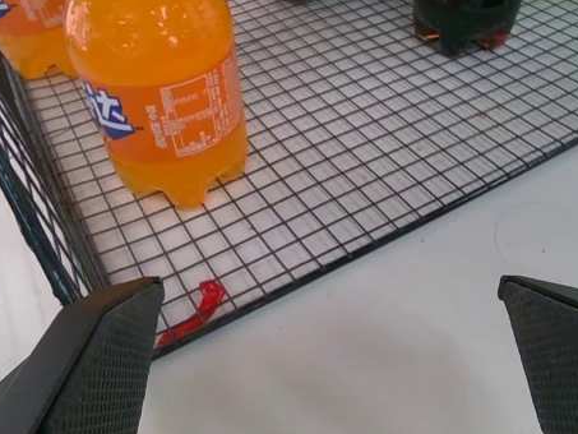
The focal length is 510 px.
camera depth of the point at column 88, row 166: 254 mm.
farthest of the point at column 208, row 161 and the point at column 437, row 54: The point at column 437, row 54.
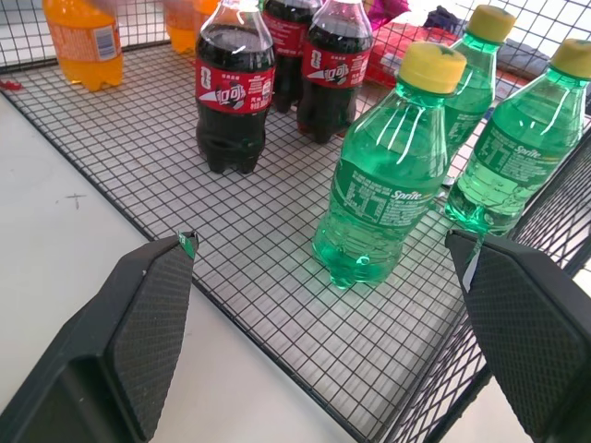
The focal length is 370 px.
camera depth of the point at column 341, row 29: 312 mm.
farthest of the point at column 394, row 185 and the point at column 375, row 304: The point at column 375, row 304.
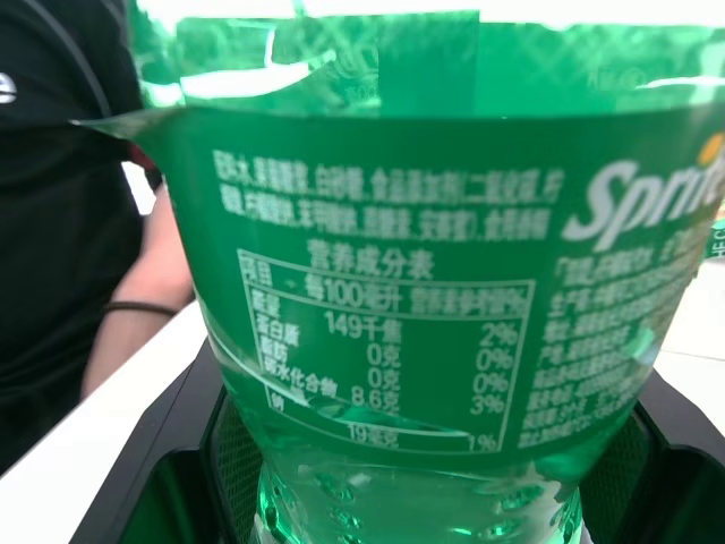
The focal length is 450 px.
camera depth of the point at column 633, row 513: 63 mm.
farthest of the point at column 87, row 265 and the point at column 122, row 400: The point at column 87, row 265.
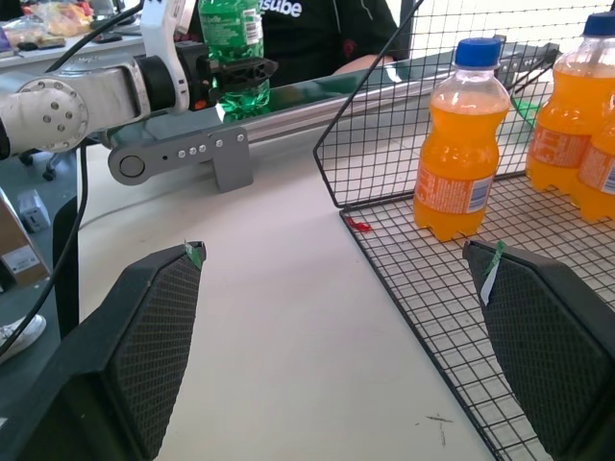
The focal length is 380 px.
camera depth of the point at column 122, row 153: 351 mm.
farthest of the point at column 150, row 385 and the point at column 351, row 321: The point at column 351, row 321.
